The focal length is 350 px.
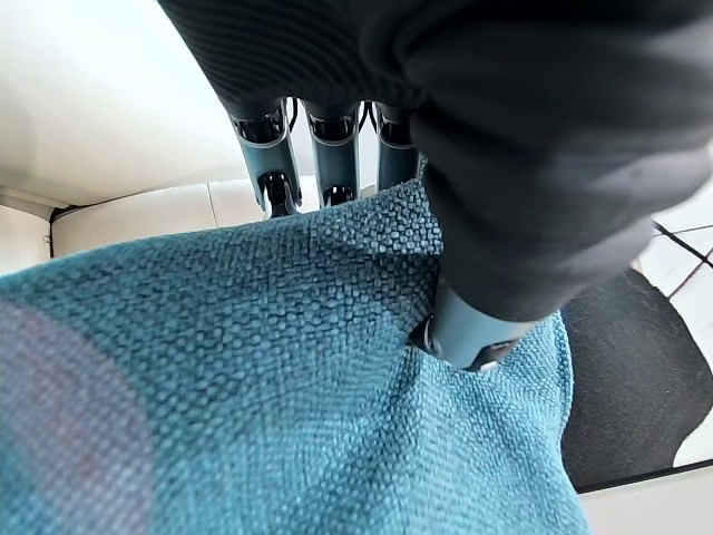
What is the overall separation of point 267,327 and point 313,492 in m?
0.043

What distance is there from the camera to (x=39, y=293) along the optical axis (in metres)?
0.079

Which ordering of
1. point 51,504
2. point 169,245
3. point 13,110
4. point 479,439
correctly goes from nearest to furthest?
point 51,504 → point 169,245 → point 479,439 → point 13,110

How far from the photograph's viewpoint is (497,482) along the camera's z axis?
11.4 centimetres

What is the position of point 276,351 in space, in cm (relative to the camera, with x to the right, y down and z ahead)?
(-2.1, 1.5, 8.4)

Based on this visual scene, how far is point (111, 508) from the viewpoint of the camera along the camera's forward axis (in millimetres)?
69

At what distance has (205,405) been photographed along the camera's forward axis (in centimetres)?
7.7

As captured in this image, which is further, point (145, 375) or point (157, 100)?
point (157, 100)

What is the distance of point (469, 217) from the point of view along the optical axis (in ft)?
0.204

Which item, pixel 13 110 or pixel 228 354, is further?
pixel 13 110

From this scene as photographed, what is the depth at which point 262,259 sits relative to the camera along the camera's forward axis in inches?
3.44

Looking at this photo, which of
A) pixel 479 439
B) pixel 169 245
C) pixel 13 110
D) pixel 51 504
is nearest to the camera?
pixel 51 504

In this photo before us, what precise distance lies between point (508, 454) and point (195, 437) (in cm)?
10.0

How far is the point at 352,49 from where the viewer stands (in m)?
0.063

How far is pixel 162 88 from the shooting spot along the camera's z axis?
1.015 ft

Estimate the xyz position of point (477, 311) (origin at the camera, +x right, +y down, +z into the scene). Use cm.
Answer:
(2.5, 0.5, 7.7)

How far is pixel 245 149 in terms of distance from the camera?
0.440 feet

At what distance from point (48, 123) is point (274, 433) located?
38.8 centimetres

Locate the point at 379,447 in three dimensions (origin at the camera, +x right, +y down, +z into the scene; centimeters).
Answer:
(0.4, 4.4, 9.7)

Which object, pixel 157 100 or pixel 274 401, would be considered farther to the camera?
pixel 157 100

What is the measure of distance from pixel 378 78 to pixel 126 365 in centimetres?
7.9

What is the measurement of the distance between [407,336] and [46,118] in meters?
0.393

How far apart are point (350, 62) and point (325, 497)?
9.8cm
